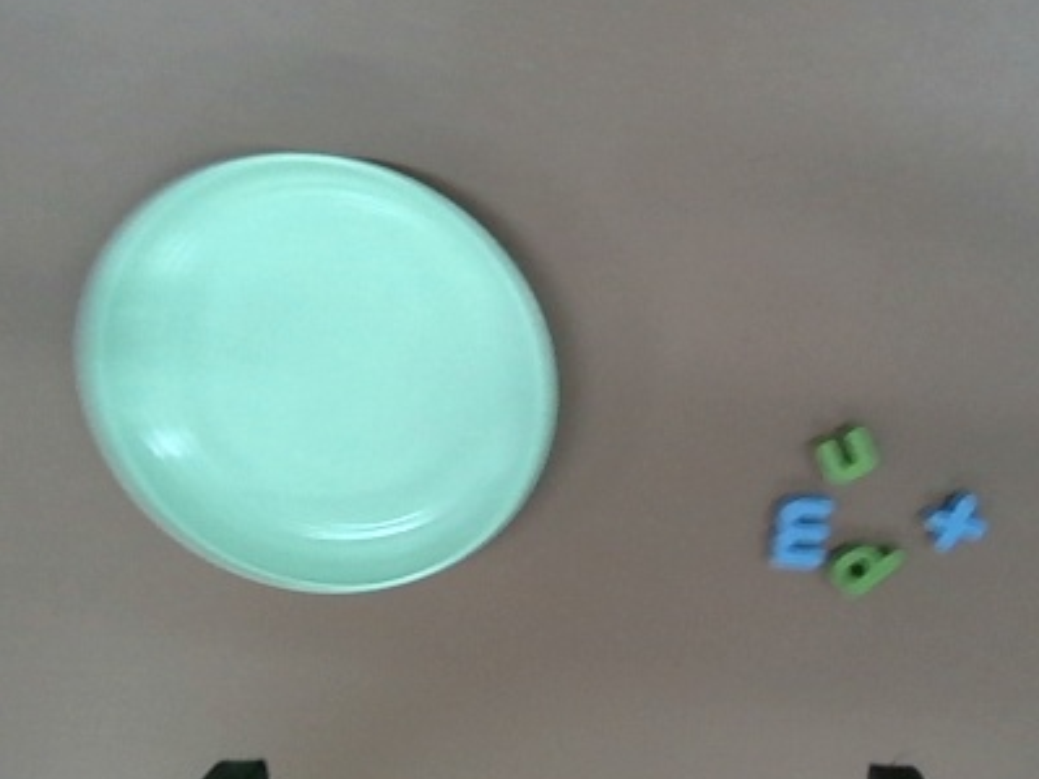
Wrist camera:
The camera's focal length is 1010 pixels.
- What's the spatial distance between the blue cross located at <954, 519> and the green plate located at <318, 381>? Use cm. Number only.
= 31.1
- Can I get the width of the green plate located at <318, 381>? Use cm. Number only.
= 20.3
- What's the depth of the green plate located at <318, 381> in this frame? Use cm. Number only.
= 45.9
